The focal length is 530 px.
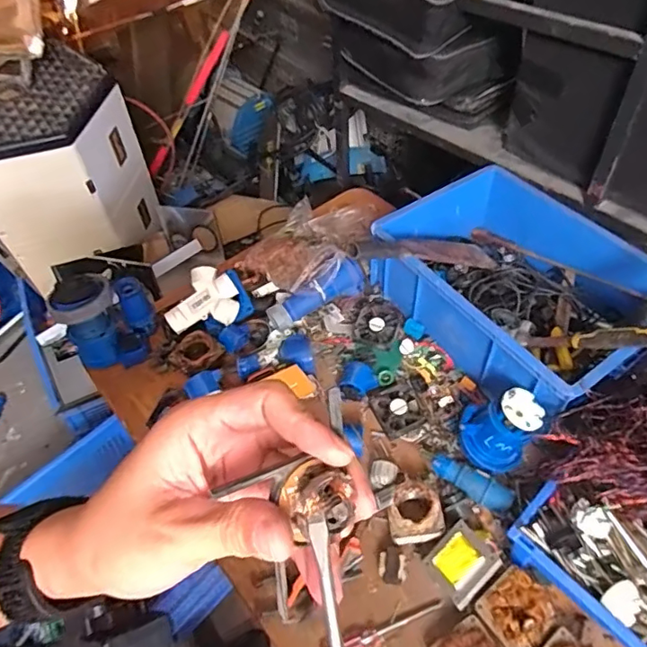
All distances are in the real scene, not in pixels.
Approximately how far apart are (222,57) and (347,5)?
74.3 cm

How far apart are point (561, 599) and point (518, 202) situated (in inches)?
29.37

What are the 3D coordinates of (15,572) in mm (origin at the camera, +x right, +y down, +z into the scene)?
(-140, 113, 258)

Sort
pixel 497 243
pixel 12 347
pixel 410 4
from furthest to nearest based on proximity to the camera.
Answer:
pixel 12 347, pixel 497 243, pixel 410 4

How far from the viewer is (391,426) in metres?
0.953

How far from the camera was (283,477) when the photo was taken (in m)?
0.206

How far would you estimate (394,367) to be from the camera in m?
1.012

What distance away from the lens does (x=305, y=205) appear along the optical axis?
1.316m

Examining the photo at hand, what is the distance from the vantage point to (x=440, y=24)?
995mm

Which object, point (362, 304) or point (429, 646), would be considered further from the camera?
point (362, 304)

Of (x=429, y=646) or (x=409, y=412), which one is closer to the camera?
(x=429, y=646)

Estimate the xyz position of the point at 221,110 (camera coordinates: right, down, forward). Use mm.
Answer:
(-455, -952, 2297)

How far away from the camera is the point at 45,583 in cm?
25.2

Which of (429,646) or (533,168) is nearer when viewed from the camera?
(429,646)

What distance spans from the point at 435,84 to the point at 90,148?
2.855 ft

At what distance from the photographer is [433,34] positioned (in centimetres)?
101.3

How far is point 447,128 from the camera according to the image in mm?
1249

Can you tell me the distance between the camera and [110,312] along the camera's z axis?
1.018 m

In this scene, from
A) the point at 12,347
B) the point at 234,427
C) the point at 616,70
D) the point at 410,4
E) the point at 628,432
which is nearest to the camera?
the point at 234,427

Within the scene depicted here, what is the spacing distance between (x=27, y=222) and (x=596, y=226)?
54.29 inches

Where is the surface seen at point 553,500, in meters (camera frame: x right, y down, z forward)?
(0.338, 0.255, 0.796)

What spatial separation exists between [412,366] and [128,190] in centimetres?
106.2

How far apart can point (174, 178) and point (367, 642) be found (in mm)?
1724
